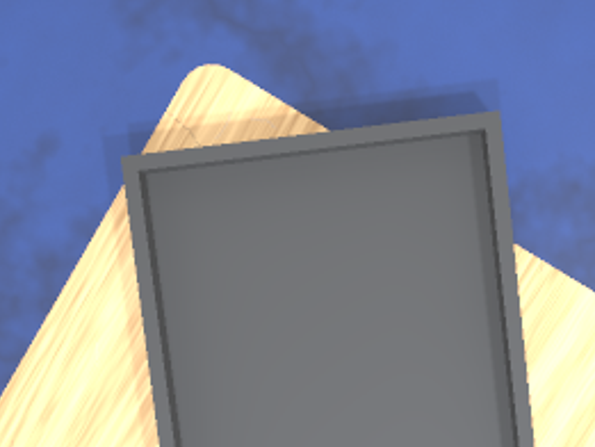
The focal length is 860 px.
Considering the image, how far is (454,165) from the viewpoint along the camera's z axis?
33.8 centimetres

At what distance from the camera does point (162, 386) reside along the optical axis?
0.33 metres

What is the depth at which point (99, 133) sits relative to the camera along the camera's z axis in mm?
352

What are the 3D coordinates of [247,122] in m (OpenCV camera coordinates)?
(-0.019, -0.039, 0.348)

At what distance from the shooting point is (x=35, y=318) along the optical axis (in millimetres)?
349

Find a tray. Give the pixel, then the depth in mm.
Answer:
(345,429), 334 mm

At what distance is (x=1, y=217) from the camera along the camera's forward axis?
352 millimetres

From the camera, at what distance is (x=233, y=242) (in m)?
0.34

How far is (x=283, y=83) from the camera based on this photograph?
1.141 feet

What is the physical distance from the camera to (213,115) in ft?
1.14
